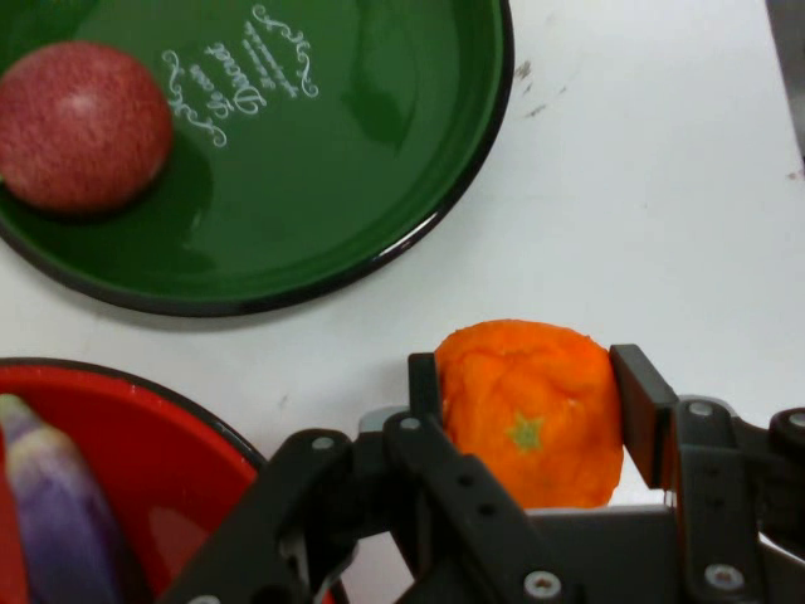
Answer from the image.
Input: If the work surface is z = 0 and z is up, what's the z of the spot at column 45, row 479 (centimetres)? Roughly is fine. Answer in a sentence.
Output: It's 4 cm up.
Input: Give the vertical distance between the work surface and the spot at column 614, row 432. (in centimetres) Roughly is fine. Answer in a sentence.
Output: It's 10 cm up.
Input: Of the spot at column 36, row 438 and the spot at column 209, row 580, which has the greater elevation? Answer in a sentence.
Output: The spot at column 209, row 580 is higher.
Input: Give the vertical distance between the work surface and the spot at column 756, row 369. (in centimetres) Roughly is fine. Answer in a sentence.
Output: It's 0 cm up.
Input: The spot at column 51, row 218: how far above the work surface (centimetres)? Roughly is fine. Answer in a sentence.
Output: Its height is 2 cm.
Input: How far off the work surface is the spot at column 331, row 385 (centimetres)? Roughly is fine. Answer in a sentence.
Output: It's 0 cm up.
